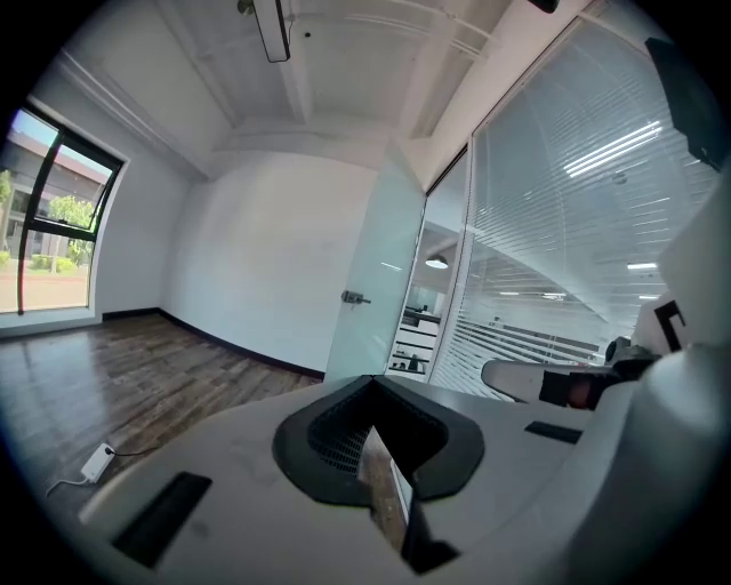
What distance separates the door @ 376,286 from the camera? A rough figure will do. 1.3 m
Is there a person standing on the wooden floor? No, there is nobody standing on the wooden floor.
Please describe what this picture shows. The picture is a wide-angle view of a mostly empty white-walled room with a dark wooden floor, a window on the left, an open glass door and a glass partition with blinds on the right, and pale and black equipment in the foreground.
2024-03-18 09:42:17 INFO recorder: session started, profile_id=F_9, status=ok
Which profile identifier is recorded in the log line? F_9
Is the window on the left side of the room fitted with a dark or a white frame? A dark frame.
